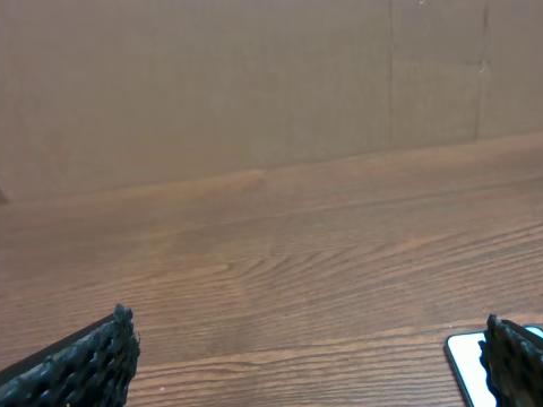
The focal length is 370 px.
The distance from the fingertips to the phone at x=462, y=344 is 8.8 in.
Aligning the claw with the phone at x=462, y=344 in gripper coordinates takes 4.4 in to the right and 5.7 in down.
